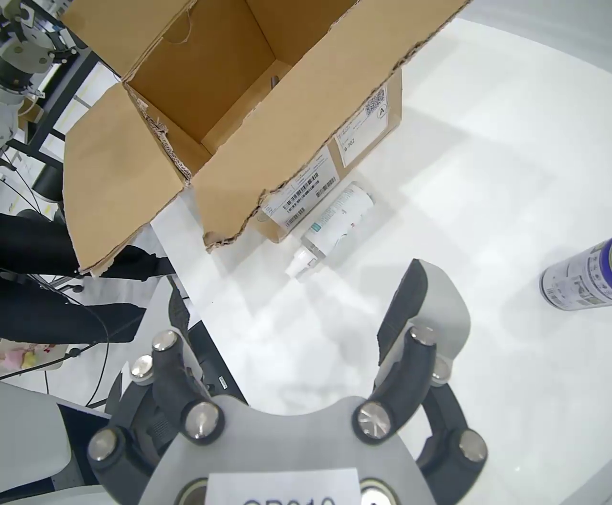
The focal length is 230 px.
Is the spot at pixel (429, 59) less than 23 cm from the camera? no
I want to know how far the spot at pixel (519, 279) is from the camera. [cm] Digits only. 21.3
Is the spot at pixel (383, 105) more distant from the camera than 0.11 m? yes
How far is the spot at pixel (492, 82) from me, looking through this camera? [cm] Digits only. 26.1
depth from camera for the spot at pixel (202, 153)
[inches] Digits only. 15.2
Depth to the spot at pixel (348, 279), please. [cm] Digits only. 28.1
